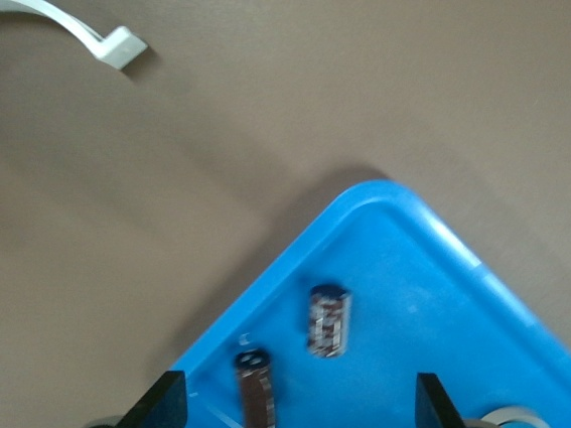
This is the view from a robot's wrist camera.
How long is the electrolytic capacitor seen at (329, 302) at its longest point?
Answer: Approximately 2.0 inches
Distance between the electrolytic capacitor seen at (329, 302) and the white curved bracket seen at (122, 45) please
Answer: Approximately 8.0 inches
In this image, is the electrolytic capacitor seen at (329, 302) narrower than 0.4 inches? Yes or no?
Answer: No
